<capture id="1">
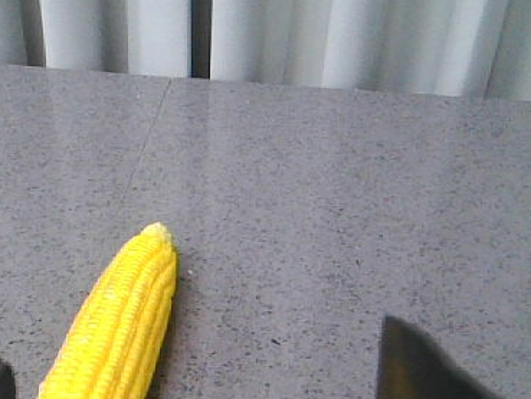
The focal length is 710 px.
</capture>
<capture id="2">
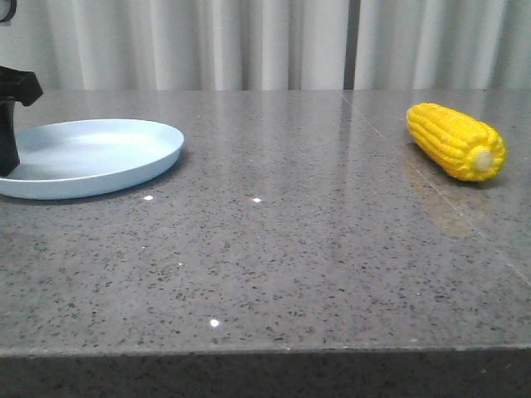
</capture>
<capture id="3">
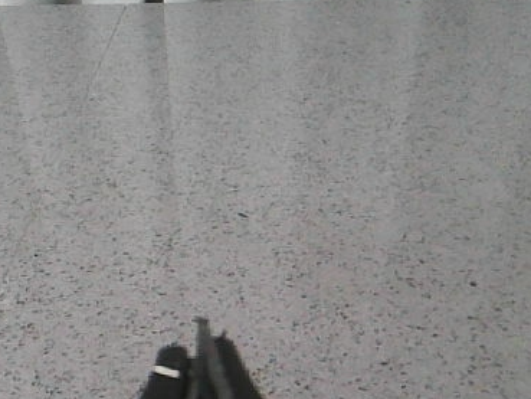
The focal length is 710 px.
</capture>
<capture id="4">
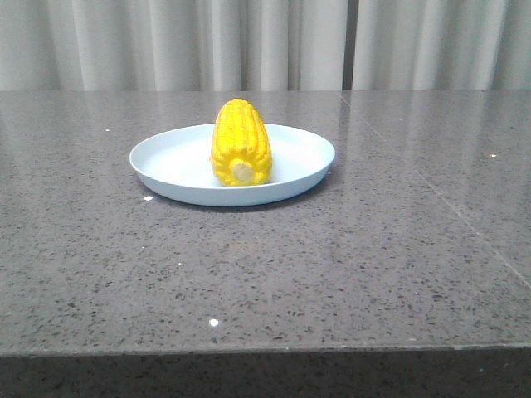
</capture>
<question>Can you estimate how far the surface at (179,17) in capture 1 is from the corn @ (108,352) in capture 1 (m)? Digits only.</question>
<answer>0.431</answer>
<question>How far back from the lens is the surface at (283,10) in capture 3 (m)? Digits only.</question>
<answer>0.676</answer>
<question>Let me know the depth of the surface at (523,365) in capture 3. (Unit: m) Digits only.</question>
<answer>0.318</answer>
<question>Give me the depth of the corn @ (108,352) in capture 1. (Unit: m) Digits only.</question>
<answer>0.344</answer>
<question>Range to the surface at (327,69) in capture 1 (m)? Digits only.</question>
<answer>0.718</answer>
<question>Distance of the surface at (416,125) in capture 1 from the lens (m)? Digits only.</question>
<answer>0.667</answer>
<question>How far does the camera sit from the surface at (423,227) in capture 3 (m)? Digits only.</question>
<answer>0.398</answer>
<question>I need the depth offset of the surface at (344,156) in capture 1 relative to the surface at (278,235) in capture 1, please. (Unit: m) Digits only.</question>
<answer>0.099</answer>
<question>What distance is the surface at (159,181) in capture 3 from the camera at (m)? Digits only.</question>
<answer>0.433</answer>
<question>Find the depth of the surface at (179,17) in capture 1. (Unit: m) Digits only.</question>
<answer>0.693</answer>
